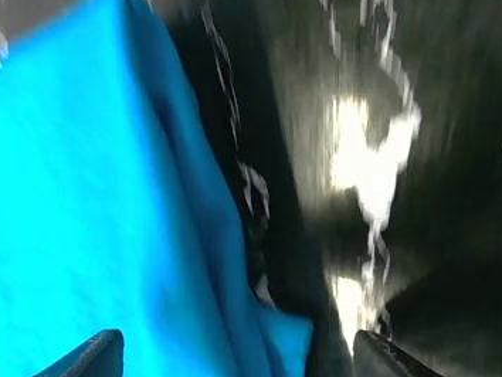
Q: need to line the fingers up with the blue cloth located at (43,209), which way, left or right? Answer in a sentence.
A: Relative to my fingers, the blue cloth located at (43,209) is on my left.
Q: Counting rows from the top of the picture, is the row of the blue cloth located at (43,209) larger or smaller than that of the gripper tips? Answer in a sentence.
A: The row number is smaller for the blue cloth located at (43,209).
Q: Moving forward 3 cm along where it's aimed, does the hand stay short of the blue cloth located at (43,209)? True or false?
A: true
